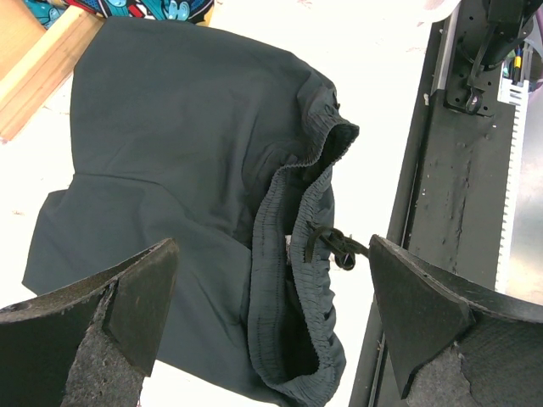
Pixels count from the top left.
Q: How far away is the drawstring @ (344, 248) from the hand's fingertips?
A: 244 mm
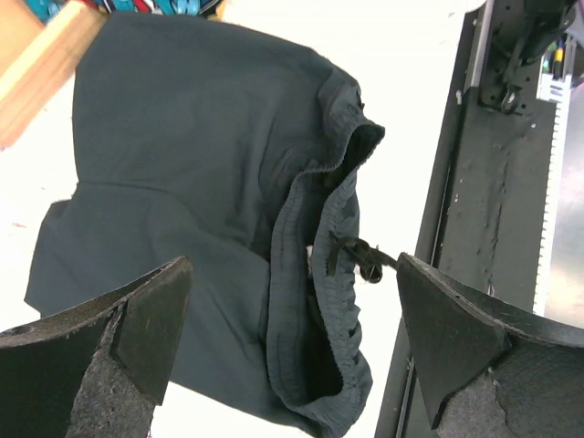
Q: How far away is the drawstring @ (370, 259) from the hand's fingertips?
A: 243 mm
